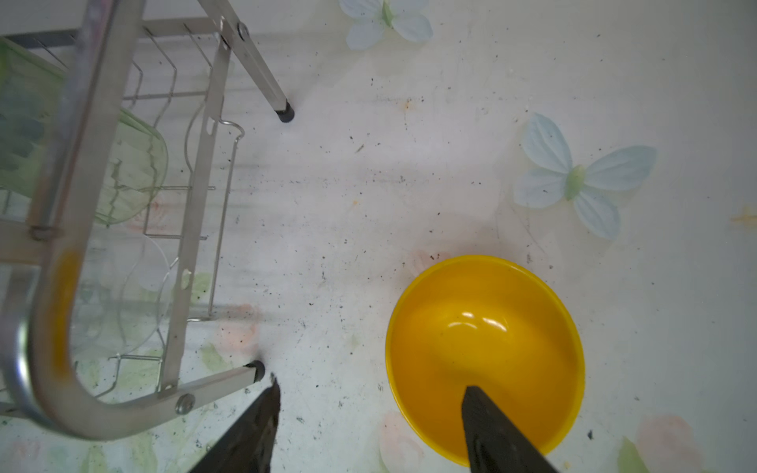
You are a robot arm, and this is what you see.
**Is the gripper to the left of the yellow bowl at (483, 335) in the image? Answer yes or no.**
Yes.

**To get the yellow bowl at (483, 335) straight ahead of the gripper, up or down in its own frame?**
down

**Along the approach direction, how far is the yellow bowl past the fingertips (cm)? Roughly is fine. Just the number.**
9

